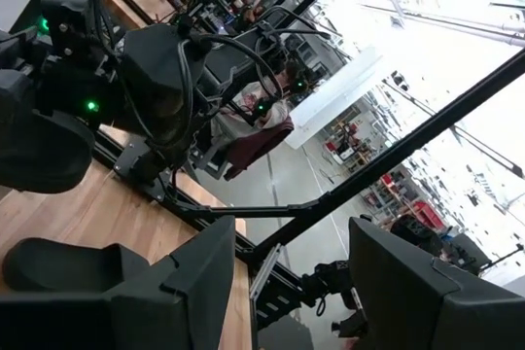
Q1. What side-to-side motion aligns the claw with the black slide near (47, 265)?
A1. 30.1 cm to the left.

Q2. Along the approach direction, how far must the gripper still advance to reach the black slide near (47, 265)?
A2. Around 24.7 cm.

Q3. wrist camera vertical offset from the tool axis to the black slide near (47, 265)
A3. 19.3 cm down.

